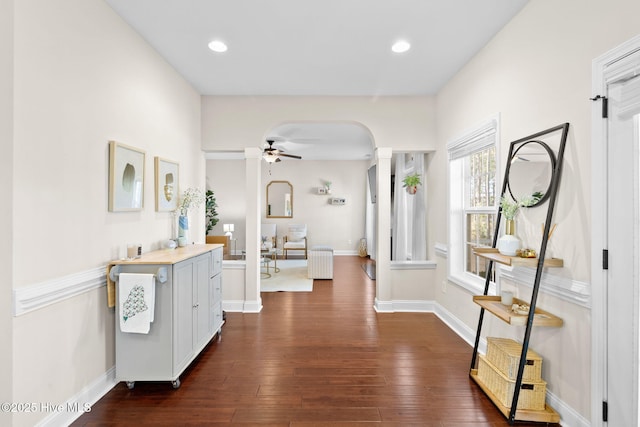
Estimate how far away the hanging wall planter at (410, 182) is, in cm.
441.4
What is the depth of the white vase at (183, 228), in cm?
325.2
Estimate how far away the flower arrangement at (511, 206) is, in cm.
234.5
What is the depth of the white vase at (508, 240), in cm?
231.0
